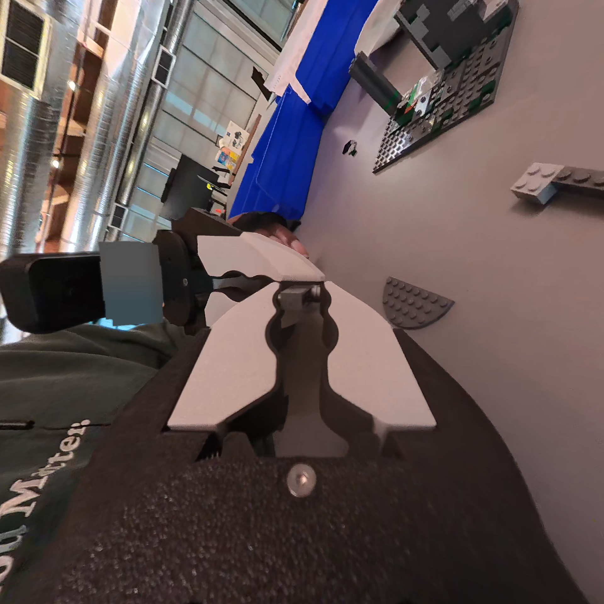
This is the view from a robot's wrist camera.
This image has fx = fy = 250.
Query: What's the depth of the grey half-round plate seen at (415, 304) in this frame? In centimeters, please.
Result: 18.5 centimeters
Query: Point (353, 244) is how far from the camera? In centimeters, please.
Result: 28.9 centimeters
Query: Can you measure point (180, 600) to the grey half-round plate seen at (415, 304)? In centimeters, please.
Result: 18.4 centimeters
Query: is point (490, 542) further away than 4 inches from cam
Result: No
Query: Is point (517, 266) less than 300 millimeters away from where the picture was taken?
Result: Yes
